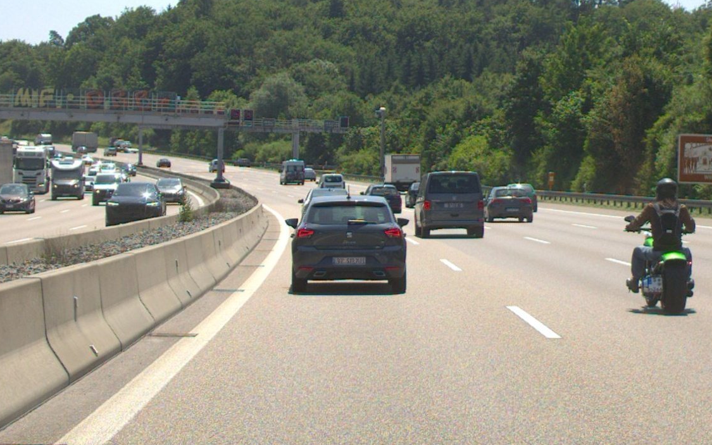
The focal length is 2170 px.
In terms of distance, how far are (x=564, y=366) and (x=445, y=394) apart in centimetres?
259

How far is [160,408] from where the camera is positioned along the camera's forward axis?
48.8ft

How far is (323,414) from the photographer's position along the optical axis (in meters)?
14.5

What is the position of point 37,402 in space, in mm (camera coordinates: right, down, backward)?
(-2086, 1168, -14236)

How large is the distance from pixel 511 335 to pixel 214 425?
8.57 meters

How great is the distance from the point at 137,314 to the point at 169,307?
2660 millimetres

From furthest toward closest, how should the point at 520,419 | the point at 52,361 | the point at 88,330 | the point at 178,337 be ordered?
the point at 178,337
the point at 88,330
the point at 52,361
the point at 520,419

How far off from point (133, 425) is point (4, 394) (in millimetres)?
831

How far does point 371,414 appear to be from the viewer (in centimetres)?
1455

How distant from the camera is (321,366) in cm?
1833

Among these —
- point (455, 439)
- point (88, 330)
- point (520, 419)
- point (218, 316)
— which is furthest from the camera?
point (218, 316)

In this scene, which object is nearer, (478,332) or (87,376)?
(87,376)

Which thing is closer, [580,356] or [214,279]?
[580,356]

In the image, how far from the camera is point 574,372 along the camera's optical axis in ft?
58.2

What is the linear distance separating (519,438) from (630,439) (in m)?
0.68

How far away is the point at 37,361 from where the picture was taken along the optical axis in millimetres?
15044

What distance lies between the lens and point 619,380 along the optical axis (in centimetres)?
1700

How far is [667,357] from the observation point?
63.0ft

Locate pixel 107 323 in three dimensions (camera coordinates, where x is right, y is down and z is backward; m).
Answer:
(-2.17, 0.87, -18.98)

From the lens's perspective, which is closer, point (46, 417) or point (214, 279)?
point (46, 417)

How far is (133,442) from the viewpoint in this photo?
1289 centimetres

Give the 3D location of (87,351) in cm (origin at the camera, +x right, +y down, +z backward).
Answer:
(-210, 100, -1696)

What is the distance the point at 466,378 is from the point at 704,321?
7878mm
